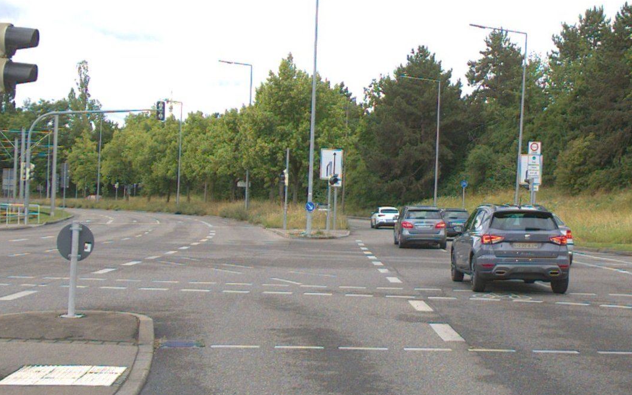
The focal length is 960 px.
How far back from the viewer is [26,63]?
8.01 meters

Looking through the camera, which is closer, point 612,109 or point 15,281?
point 15,281

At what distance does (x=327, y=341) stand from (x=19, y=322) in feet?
11.2

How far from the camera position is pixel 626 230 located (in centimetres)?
4054

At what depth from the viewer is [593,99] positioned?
70.5 metres

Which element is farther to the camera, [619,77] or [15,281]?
[619,77]

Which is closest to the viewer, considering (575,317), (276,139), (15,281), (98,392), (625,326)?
(98,392)

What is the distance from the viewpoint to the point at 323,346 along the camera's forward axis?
10.2 m

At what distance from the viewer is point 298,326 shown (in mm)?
11631

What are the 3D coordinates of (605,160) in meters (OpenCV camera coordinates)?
(21.69, -2.60, 71.22)

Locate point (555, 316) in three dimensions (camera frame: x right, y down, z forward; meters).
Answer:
(3.32, 1.57, 13.21)

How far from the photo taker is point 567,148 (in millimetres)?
75738

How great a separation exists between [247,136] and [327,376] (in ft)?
203

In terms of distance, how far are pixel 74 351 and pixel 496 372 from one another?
13.3 feet

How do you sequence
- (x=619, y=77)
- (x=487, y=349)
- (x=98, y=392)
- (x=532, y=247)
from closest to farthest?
(x=98, y=392), (x=487, y=349), (x=532, y=247), (x=619, y=77)

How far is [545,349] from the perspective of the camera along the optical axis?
1004 cm

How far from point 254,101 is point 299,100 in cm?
1090

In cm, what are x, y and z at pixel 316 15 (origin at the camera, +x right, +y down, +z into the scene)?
(2, -767, 4276)

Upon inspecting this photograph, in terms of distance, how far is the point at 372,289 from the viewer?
1713 centimetres

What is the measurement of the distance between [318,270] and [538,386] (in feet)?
47.5

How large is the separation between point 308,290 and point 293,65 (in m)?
48.0

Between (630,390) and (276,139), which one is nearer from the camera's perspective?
(630,390)

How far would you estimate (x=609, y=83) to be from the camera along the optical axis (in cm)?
7010
